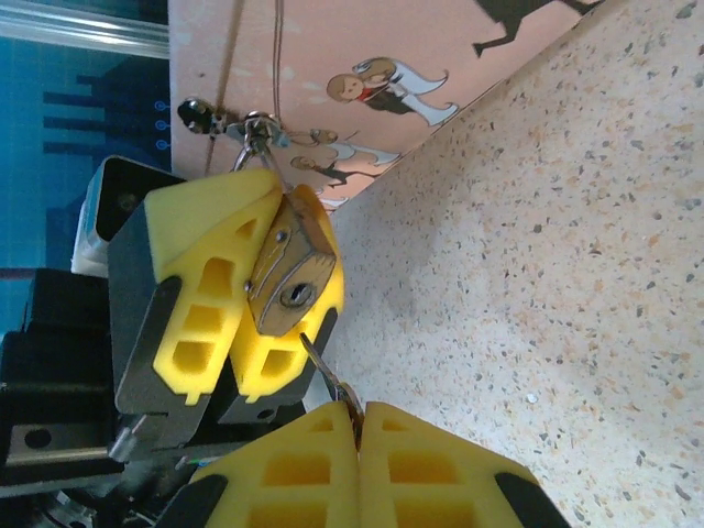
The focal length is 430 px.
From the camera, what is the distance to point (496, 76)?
15.7 centimetres

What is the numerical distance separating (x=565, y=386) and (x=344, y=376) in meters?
0.21

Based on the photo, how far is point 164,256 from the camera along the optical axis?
0.10 meters

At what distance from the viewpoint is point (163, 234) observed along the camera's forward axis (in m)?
0.11

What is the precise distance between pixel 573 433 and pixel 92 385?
0.506 feet

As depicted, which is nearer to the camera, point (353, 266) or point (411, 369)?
point (411, 369)

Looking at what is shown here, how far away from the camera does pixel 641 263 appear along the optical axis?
12.0 centimetres

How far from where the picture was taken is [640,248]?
12.0 centimetres

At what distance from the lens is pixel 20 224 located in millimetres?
636

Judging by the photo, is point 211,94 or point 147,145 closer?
point 211,94

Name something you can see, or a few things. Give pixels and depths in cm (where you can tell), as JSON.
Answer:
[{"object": "padlock", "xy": [288, 275], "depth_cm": 10.4}, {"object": "key", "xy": [321, 361]}]

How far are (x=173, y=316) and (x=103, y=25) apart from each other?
0.83m

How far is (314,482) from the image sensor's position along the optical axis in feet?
0.24

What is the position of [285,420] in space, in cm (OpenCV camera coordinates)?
(-2.5, 5.5, 15.5)

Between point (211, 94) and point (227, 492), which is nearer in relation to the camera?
point (227, 492)

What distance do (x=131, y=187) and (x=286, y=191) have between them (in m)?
0.10

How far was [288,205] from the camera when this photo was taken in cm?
11.2

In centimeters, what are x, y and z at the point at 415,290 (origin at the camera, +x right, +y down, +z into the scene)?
(3.3, 1.2, 23.3)
